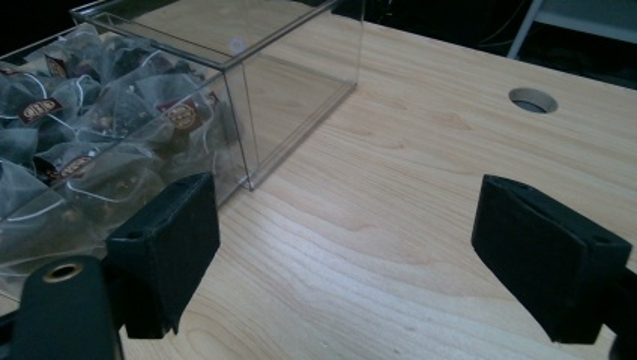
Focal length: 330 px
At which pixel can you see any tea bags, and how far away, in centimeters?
(77, 147), 17.7 centimetres
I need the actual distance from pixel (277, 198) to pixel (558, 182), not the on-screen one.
About 23.8 centimetres apart.
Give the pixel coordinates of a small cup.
I can't answer that: there isn't a small cup in the photo.
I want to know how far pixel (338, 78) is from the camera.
Somewhere near 32.0 centimetres.
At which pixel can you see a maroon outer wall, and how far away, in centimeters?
I don't see any maroon outer wall in this image.
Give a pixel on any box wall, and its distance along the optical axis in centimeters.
(301, 83), 26.6 centimetres
